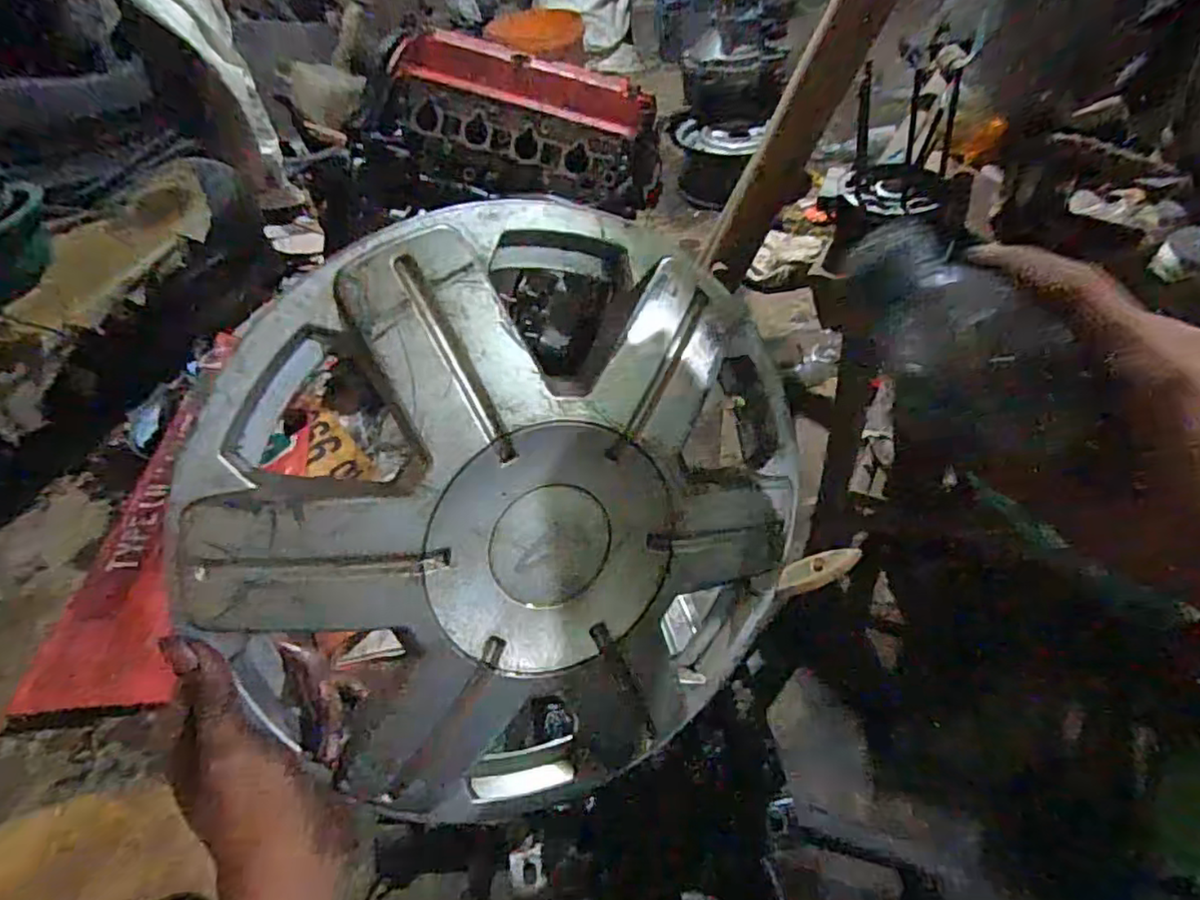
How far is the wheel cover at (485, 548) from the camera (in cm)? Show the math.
Edges: (166, 509), (797, 509)
Actual span ≈ 36.6 cm
Apparent span = 797 - 166 = 631 px
Focal length ≈ 640 px
Depth = focal length × actual span / apparent span = 640 × 36.6 / 631 = 37.1 cm
